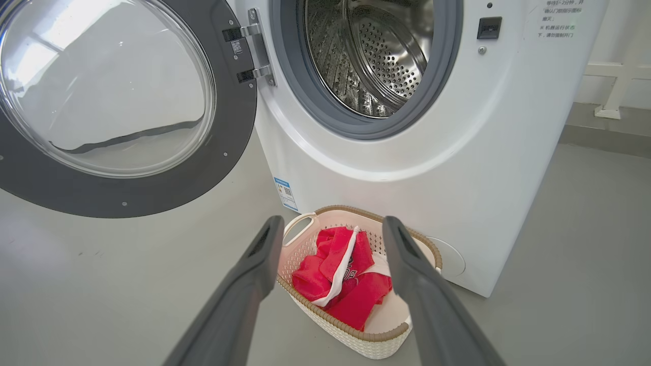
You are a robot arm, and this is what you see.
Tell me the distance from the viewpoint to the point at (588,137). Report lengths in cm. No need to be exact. 84 cm
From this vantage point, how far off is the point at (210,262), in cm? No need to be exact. 73 cm
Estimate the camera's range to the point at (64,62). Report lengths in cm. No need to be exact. 33 cm
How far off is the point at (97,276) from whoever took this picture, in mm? 757 mm
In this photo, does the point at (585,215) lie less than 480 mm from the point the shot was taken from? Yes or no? No
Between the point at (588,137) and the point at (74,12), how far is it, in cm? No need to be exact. 138 cm
